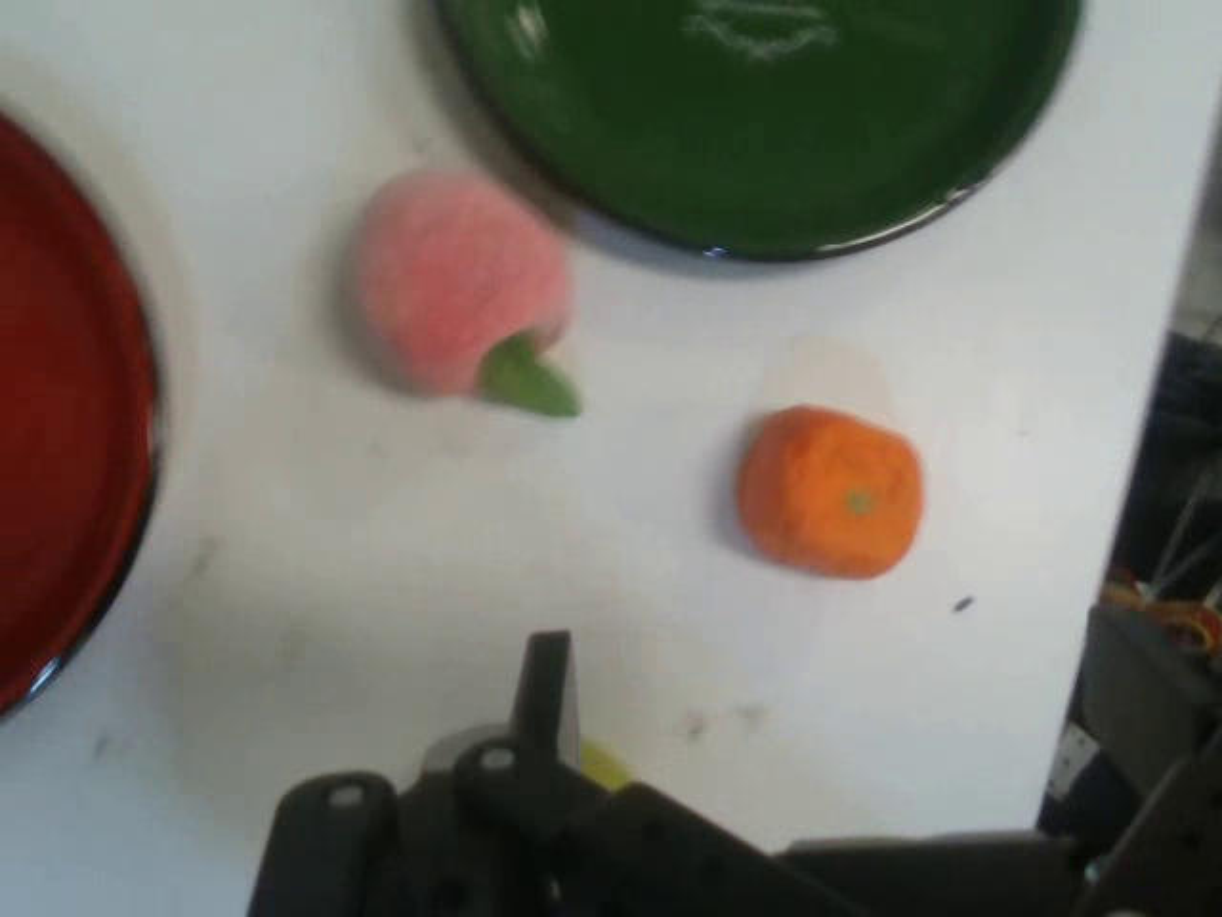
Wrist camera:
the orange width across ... 6.4 centimetres
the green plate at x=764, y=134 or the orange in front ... The orange
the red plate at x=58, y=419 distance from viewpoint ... 39.3 centimetres
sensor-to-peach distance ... 34.7 centimetres
